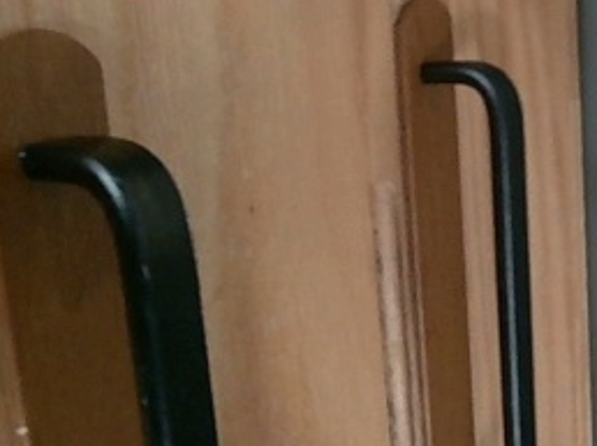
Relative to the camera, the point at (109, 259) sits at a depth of 20.2 centimeters.
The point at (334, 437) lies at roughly 27.3 centimeters from the camera.
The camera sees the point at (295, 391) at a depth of 25.9 centimeters.
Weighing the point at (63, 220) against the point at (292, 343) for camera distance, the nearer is the point at (63, 220).
